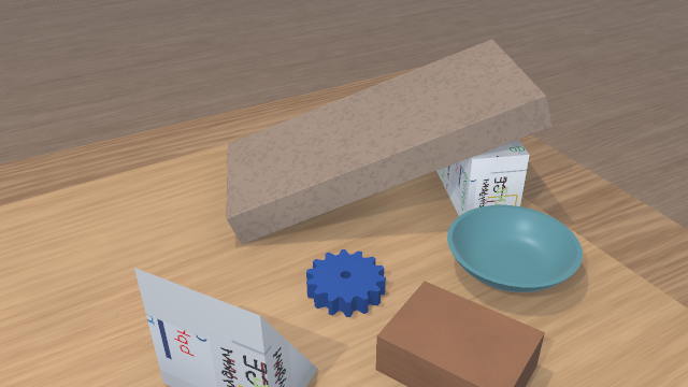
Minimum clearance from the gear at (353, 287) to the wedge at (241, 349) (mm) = 39
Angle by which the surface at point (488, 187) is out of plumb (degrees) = 0
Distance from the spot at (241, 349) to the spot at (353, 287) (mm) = 108
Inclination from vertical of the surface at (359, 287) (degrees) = 90
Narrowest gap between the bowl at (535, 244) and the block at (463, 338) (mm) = 27
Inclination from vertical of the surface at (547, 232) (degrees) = 37
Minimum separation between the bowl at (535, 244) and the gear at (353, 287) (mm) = 43
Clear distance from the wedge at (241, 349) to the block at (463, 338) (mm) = 31
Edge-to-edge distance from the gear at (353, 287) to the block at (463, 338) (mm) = 25
